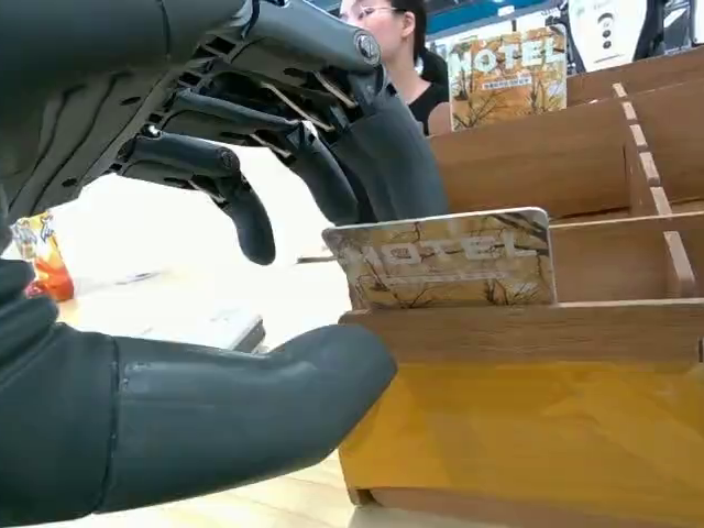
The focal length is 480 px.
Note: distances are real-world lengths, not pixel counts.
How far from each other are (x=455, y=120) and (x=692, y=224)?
0.419 feet

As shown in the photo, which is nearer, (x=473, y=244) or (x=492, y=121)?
(x=473, y=244)

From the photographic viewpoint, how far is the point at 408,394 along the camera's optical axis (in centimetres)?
14.8

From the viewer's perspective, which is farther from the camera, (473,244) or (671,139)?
(671,139)

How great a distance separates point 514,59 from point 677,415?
17.0 cm

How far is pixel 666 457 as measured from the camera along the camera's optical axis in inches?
4.99

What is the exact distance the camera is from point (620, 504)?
0.437 ft

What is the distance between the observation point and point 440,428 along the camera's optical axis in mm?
147

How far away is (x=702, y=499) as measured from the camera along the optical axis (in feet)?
0.412

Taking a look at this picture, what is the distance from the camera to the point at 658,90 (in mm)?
213

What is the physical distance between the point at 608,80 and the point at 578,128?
0.041 meters

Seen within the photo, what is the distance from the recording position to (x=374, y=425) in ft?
0.505

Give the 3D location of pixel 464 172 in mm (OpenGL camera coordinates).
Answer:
(56, 46, -240)

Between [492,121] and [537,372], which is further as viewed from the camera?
[492,121]

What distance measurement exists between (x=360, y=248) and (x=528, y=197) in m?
0.142

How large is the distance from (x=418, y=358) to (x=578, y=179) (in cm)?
14.0

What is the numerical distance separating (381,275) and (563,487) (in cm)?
8.2

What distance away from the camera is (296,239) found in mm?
735

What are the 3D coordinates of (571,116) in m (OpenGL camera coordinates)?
(0.101, 0.068, -0.221)

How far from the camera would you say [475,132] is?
0.233m

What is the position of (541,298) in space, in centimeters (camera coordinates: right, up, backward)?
(5.0, -0.9, -12.6)
